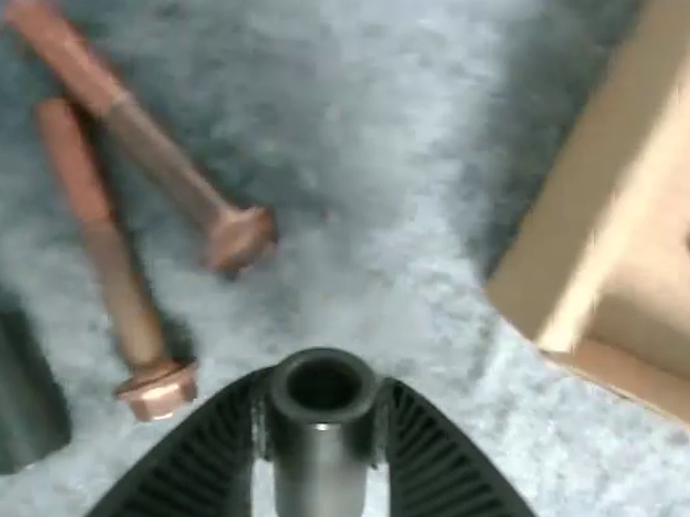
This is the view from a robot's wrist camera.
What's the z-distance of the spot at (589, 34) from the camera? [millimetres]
134mm.

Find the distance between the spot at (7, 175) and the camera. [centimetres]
14cm.

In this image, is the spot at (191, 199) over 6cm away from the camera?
Yes.

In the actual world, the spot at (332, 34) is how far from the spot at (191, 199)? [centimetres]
5cm.

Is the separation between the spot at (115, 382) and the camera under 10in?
Yes.

